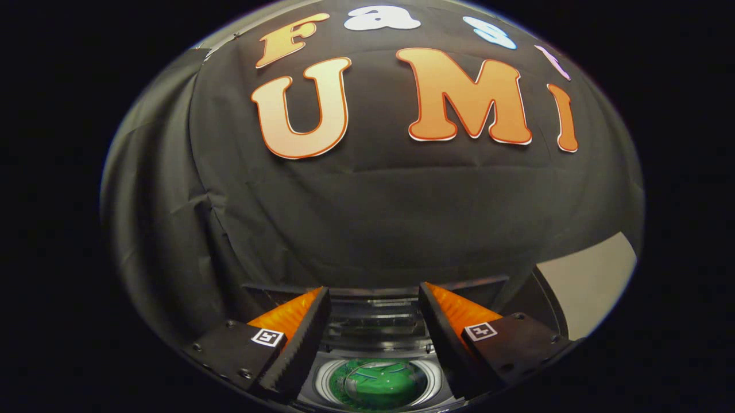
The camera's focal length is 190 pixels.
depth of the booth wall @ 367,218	51 cm
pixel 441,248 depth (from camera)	52 cm
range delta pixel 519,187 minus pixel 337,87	6 cm
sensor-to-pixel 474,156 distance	39 cm
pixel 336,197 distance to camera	50 cm
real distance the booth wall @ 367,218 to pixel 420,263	24 cm
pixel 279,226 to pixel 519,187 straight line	78 cm
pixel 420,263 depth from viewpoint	56 cm
